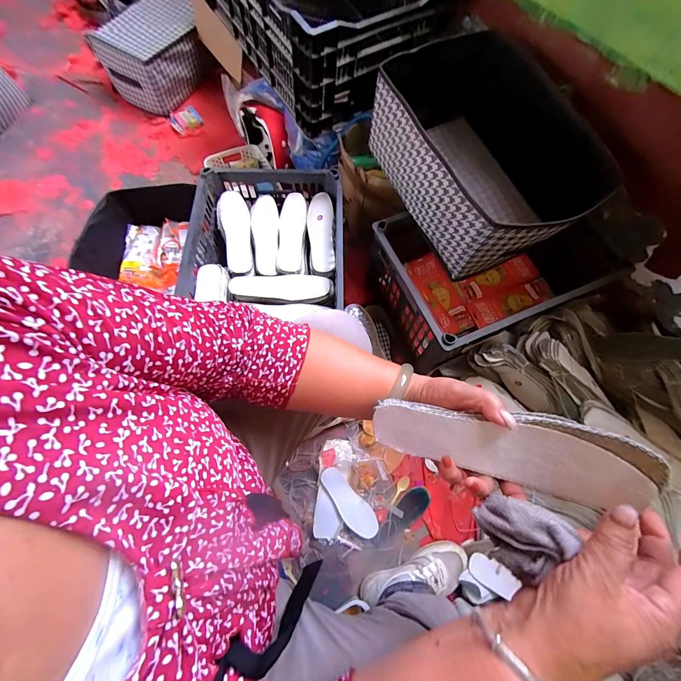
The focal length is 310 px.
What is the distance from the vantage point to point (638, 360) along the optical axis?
739 millimetres

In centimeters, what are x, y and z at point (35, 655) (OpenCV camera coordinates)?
(-12.8, 13.3, 13.3)

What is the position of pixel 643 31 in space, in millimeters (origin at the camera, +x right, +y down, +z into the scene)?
(532, -543, 554)

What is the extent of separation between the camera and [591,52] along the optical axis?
62.5 cm

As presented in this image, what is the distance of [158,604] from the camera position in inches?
6.88

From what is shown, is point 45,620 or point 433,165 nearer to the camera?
point 45,620

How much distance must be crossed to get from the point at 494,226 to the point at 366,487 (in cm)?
62.1

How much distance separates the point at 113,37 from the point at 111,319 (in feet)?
6.096

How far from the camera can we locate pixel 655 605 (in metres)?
0.198

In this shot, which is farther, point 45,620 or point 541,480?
point 541,480

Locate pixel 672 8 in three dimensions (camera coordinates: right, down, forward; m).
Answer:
(0.544, -0.543, 0.516)

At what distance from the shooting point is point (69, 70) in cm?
151.5

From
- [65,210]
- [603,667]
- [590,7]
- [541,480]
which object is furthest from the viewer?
[65,210]

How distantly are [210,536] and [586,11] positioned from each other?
1.035m

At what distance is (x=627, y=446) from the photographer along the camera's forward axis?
234 mm

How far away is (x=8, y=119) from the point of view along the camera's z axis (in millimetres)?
1347

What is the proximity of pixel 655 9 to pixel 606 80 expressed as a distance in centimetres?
9.7

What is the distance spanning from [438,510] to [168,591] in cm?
71.9

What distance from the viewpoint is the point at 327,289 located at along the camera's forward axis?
0.742 meters

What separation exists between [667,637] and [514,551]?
8.5 cm

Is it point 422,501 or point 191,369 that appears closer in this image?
point 191,369

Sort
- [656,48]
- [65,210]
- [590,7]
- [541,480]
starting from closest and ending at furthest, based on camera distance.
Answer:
[541,480] < [656,48] < [590,7] < [65,210]

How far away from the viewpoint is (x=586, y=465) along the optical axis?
0.826ft
